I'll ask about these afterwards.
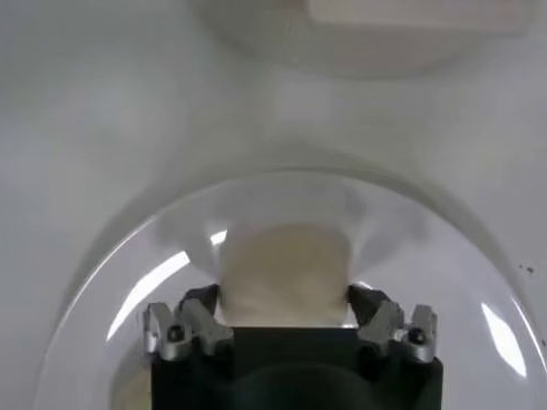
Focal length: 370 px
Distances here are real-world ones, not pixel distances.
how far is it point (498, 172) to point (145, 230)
Approx. 240 mm.
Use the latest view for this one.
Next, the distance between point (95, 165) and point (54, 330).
Approx. 115 mm.
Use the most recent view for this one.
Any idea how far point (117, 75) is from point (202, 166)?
Approx. 91 mm.
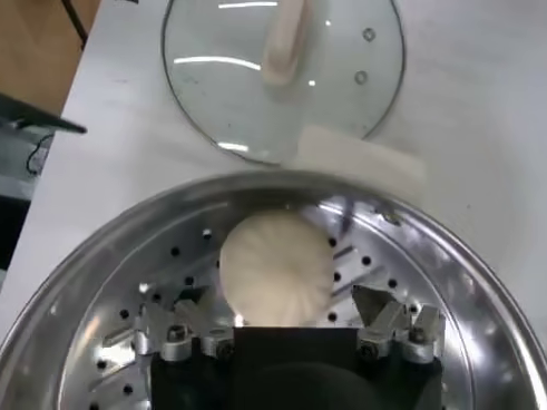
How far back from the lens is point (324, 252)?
Approx. 243 mm.
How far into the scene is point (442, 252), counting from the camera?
Approx. 192 mm.
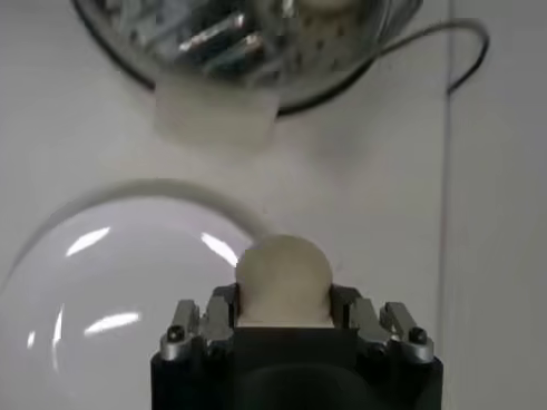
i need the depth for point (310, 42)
Approx. 319 mm.
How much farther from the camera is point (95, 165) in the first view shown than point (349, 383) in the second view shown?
130 mm.
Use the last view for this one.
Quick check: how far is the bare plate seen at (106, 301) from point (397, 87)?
Approx. 452 mm.
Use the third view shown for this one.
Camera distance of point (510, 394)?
Approx. 478 mm.
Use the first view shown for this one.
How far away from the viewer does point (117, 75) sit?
Approx. 258 mm.
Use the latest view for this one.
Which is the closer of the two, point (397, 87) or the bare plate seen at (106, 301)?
The bare plate seen at (106, 301).
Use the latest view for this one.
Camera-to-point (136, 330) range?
Approx. 404 mm.
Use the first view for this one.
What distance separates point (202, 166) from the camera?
Approx. 252 mm.
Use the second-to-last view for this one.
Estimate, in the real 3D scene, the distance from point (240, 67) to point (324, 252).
Approx. 273 mm.
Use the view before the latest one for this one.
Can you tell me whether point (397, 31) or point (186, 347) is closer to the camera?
Point (186, 347).
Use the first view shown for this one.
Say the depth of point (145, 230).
Approx. 221 mm.
